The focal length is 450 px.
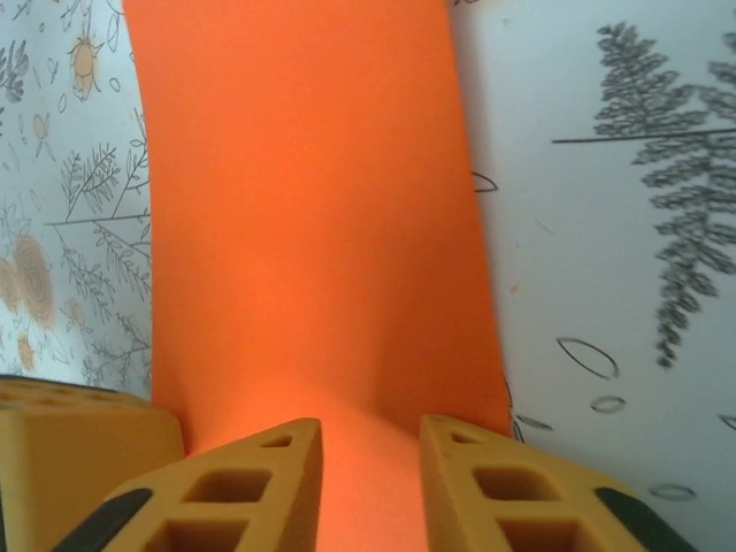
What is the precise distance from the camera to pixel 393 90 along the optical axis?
0.276 feet

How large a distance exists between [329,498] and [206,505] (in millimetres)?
60

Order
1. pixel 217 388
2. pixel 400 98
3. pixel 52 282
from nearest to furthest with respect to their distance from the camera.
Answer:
pixel 400 98 → pixel 217 388 → pixel 52 282

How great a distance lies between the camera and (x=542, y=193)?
73 millimetres

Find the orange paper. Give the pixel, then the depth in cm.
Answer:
[309, 207], 10.1 cm

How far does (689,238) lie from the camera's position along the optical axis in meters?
0.062

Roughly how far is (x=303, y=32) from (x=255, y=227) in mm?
45

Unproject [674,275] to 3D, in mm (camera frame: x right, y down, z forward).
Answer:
(44, 0, 64)

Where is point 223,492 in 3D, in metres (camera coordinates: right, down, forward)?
(-0.024, 0.035, 0.073)

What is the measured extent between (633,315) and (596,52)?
0.039 meters

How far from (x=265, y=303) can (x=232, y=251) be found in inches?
0.67

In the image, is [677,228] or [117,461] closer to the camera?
[677,228]

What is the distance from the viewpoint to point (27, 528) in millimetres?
92

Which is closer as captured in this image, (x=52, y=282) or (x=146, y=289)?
(x=146, y=289)

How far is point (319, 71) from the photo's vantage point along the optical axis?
0.306ft

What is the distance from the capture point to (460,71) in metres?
0.077

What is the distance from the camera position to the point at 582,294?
0.235 ft

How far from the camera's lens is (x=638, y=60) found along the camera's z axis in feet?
0.203
